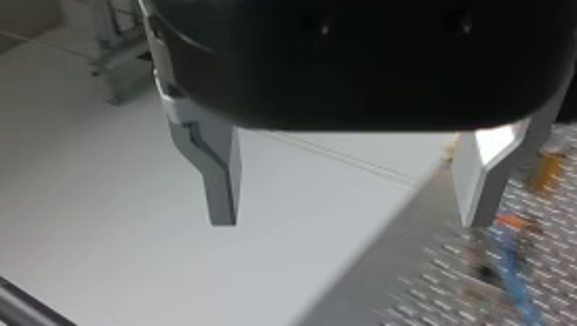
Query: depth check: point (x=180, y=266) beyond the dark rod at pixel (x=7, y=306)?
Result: yes
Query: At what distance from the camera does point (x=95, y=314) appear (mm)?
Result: 1419 mm
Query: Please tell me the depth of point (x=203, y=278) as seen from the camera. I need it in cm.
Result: 147.0 cm
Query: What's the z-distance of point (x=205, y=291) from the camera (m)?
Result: 1.438 m
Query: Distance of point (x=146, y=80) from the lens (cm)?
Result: 227.4 cm
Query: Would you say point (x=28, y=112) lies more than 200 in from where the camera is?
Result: no
